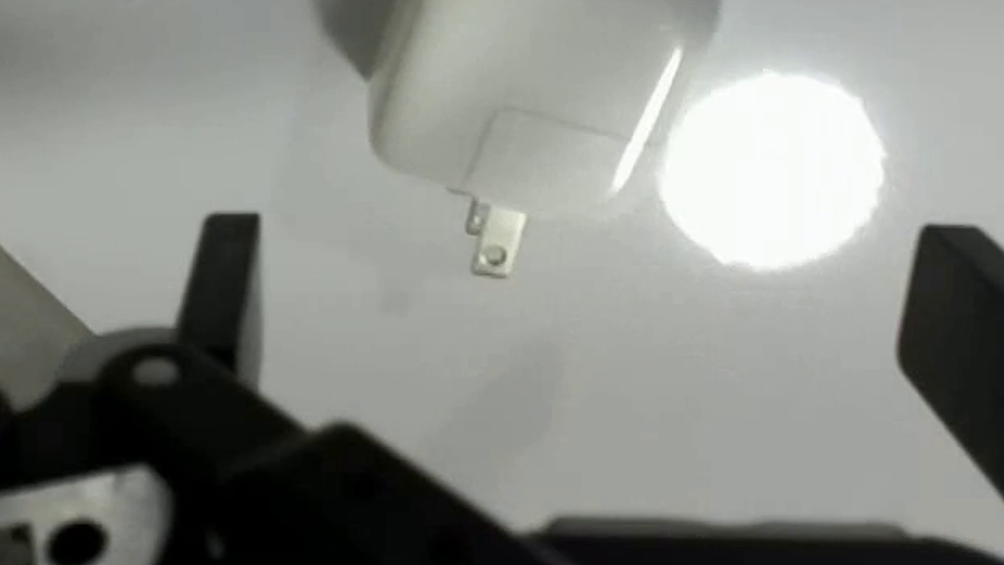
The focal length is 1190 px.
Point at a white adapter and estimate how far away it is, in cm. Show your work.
Position in the image: (549, 20)
Opposite edges: (390, 14), (645, 152)
Apparent size = sqrt((645 - 390)^2 + (152 - 14)^2) = 290 px
Physical size: about 4.5 cm
Depth = focal length * physical size / apparent size = 1190 * 4.5 / 290 = 18.5 cm
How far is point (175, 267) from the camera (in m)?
0.235
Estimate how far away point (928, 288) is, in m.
0.155
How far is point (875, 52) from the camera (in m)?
0.207
